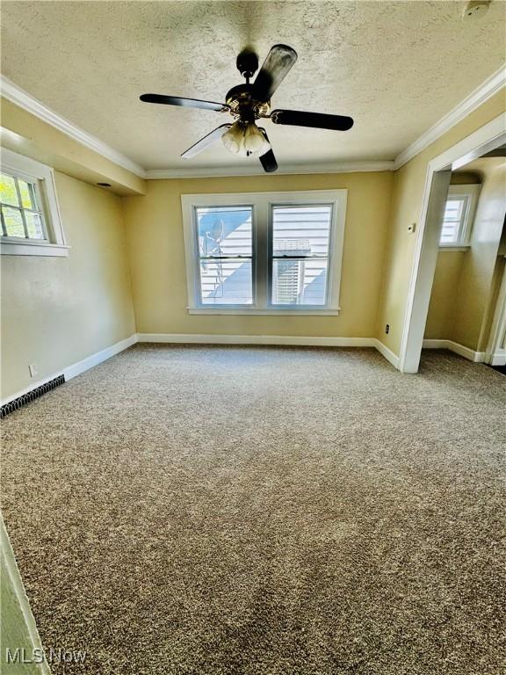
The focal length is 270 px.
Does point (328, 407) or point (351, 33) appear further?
point (328, 407)

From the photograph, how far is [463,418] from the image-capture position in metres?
2.27

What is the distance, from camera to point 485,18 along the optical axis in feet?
4.55

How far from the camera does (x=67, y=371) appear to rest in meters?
3.05

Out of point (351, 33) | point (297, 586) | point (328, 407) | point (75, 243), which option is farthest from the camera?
point (75, 243)

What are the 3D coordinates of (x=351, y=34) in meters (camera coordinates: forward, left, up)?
(1.50, -0.54, 1.67)

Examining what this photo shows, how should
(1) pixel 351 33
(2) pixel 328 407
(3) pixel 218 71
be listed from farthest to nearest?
(2) pixel 328 407 > (3) pixel 218 71 > (1) pixel 351 33

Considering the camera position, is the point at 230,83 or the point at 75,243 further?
the point at 75,243

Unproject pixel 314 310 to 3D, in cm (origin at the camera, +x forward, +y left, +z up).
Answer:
(405, -91, 40)

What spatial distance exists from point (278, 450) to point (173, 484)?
0.71 meters

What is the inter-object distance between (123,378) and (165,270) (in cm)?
183

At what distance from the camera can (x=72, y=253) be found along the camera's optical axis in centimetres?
309

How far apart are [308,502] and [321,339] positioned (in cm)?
292

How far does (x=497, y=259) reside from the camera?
3.23 metres

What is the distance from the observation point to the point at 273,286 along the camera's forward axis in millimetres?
4070

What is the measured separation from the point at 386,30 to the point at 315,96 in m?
0.69

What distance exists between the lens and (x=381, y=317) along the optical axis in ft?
12.7

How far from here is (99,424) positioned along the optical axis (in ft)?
7.28

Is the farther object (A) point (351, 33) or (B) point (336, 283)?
(B) point (336, 283)

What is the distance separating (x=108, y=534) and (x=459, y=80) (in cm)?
348

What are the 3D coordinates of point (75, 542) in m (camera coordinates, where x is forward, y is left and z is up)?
(1.27, 0.83, -0.96)

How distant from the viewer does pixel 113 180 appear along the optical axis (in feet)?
10.4

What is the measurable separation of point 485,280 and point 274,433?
3348 millimetres
